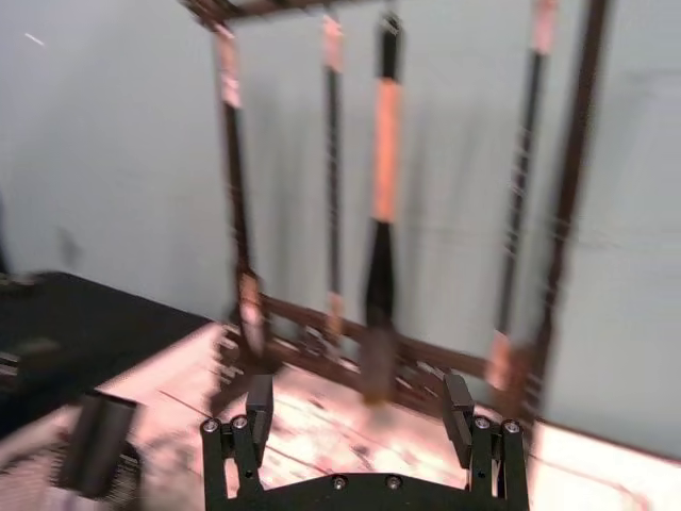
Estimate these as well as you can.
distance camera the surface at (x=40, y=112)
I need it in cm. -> About 84.1 cm
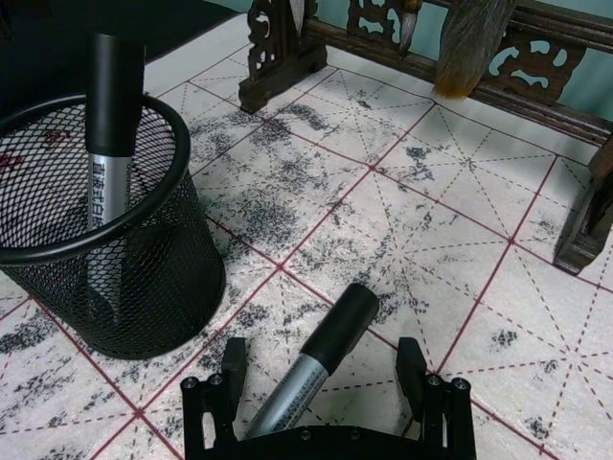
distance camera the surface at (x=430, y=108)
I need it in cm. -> About 30.9 cm
